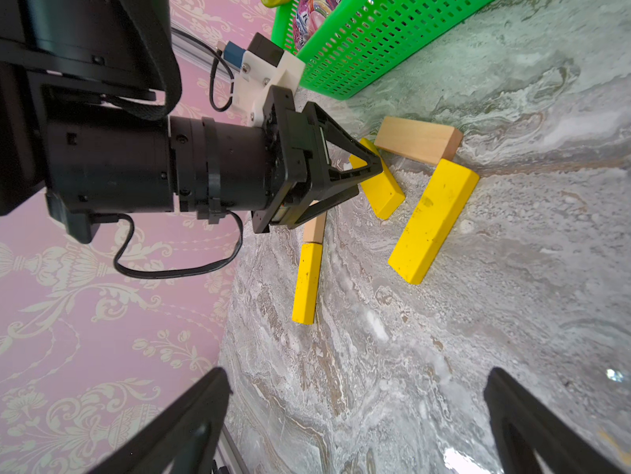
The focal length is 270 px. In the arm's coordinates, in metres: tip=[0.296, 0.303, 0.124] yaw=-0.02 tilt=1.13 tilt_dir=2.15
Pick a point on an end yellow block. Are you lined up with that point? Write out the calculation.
End yellow block: at (452, 183)
Where the gripper would land, going straight down: (496, 370)
Gap right in the picture ≈ -0.001 m
Gap up in the picture ≈ 0.116 m
Picture right, in the arm's axes = (cos(yaw), sin(yaw)) = (cos(-0.02), sin(-0.02)) = (1.000, -0.020)
Picture up, in the arm's axes = (-sin(yaw), cos(yaw)) = (0.020, 1.000)
Move = gap right × picture right + gap up × picture up = -0.001 × (1.000, -0.020) + 0.116 × (0.020, 1.000) = (0.001, 0.116) m
Goal = tip + move = (0.296, 0.303) + (0.001, 0.116) = (0.297, 0.419) m
Distance to move = √(0.001² + 0.116²) = 0.116 m
Lined up (within 0.02 m)? 0.116 ≥ 0.02, so no
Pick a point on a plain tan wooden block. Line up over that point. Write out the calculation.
Plain tan wooden block: at (425, 142)
Where the gripper would land, going straight down: (496, 370)
Gap right in the picture ≈ -0.018 m
Gap up in the picture ≈ 0.160 m
Picture right, in the arm's axes = (cos(yaw), sin(yaw)) = (cos(-0.02), sin(-0.02)) = (1.000, -0.020)
Picture up, in the arm's axes = (-sin(yaw), cos(yaw)) = (0.020, 1.000)
Move = gap right × picture right + gap up × picture up = -0.018 × (1.000, -0.020) + 0.160 × (0.020, 1.000) = (-0.015, 0.160) m
Goal = tip + move = (0.296, 0.303) + (-0.015, 0.160) = (0.281, 0.463) m
Distance to move = √((-0.015)² + 0.160²) = 0.161 m
Lined up to begin with (within 0.02 m)? 0.161 ≥ 0.02, so no
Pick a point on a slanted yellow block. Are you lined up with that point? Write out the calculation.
Slanted yellow block: at (304, 303)
Where the gripper would land, going straight down: (496, 370)
Gap right in the picture ≈ -0.204 m
Gap up in the picture ≈ 0.056 m
Picture right, in the arm's axes = (cos(yaw), sin(yaw)) = (cos(-0.02), sin(-0.02)) = (1.000, -0.020)
Picture up, in the arm's axes = (-sin(yaw), cos(yaw)) = (0.020, 1.000)
Move = gap right × picture right + gap up × picture up = -0.204 × (1.000, -0.020) + 0.056 × (0.020, 1.000) = (-0.203, 0.060) m
Goal = tip + move = (0.296, 0.303) + (-0.203, 0.060) = (0.093, 0.363) m
Distance to move = √((-0.203)² + 0.060²) = 0.212 m
Lined up (within 0.02 m)? 0.212 ≥ 0.02, so no
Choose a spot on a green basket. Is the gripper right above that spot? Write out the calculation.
Green basket: at (370, 33)
Where the gripper would land, going straight down: (496, 370)
Gap right in the picture ≈ -0.033 m
Gap up in the picture ≈ 0.256 m
Picture right, in the arm's axes = (cos(yaw), sin(yaw)) = (cos(-0.02), sin(-0.02)) = (1.000, -0.020)
Picture up, in the arm's axes = (-sin(yaw), cos(yaw)) = (0.020, 1.000)
Move = gap right × picture right + gap up × picture up = -0.033 × (1.000, -0.020) + 0.256 × (0.020, 1.000) = (-0.028, 0.257) m
Goal = tip + move = (0.296, 0.303) + (-0.028, 0.257) = (0.268, 0.560) m
Distance to move = √((-0.028)² + 0.257²) = 0.259 m
Lined up (within 0.02 m)? 0.259 ≥ 0.02, so no
